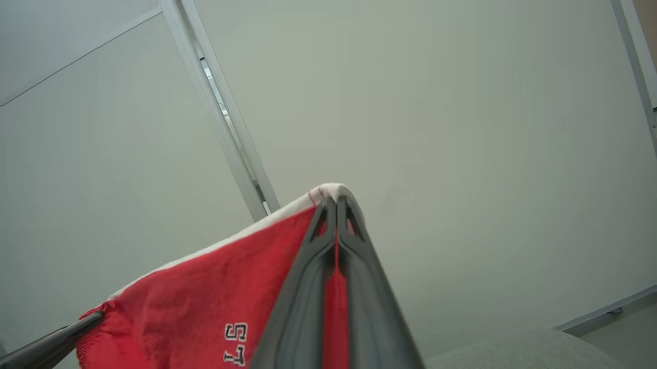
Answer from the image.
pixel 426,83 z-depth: 49.7cm.
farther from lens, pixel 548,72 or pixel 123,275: Pixel 123,275.
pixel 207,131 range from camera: 52.9cm.
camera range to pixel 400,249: 56.6cm.
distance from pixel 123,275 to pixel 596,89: 109.9cm.
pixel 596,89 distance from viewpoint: 43.2cm.
